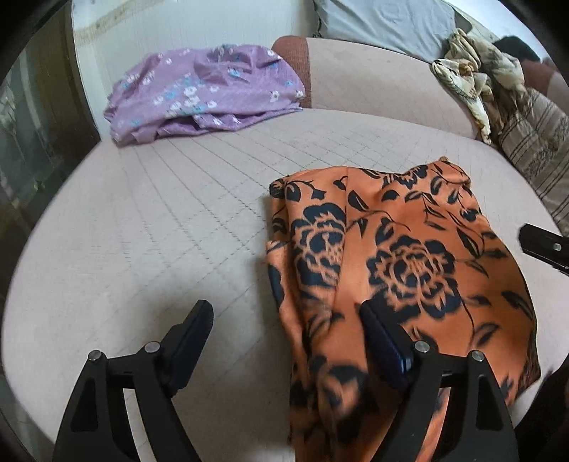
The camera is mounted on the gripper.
| farther of the sofa backrest at (373, 82) and the pink quilted sofa seat at (160, 227) | The sofa backrest |
| distance camera to the purple floral garment at (203, 92) | 31.1cm |
| Euclidean the purple floral garment at (203, 92)–the sofa backrest at (373, 82) | 42.9cm |
